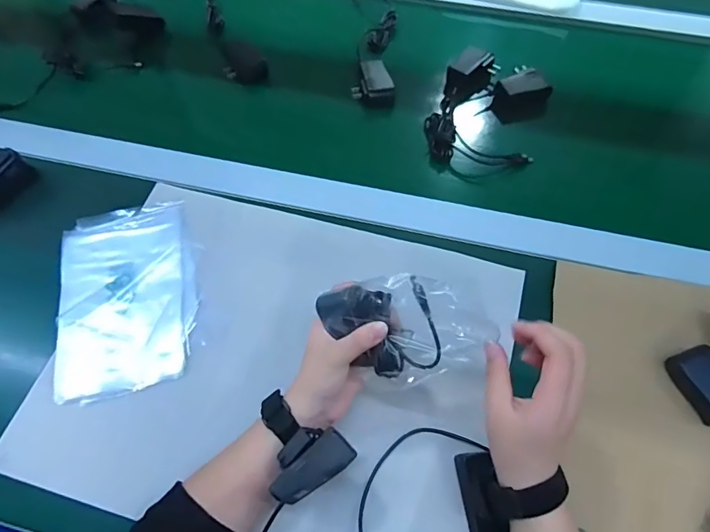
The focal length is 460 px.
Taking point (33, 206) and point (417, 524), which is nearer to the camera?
point (417, 524)

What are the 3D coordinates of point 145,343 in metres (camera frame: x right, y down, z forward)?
(-0.225, 0.084, 0.504)

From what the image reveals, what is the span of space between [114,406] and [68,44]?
0.566 meters

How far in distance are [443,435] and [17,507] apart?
594 millimetres

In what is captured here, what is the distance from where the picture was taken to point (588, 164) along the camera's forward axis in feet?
2.163

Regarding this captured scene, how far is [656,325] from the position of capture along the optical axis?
1.473ft

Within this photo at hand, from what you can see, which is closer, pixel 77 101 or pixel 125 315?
pixel 125 315

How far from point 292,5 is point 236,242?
47.3cm

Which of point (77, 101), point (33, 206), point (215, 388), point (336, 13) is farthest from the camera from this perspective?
point (336, 13)

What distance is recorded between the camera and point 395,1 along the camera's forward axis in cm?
77.9

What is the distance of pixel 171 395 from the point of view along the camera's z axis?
1.607ft

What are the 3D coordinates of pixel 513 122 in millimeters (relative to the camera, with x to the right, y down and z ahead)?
(233, -209, 670)

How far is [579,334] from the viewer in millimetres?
490

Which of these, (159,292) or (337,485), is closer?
(337,485)

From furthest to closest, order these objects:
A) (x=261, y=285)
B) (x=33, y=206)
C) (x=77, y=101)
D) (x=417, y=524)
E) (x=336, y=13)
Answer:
(x=336, y=13) → (x=77, y=101) → (x=33, y=206) → (x=261, y=285) → (x=417, y=524)

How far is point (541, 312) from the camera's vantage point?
1.623ft

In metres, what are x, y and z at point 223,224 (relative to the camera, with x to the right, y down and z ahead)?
(-0.162, -0.050, 0.581)

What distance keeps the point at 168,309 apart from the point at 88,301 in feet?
0.291

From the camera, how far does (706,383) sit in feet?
1.377

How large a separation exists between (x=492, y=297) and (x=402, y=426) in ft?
0.570

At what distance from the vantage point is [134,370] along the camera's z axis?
19.36 inches

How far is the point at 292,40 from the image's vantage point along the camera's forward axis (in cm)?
83.7

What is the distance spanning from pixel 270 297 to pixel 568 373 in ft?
1.084
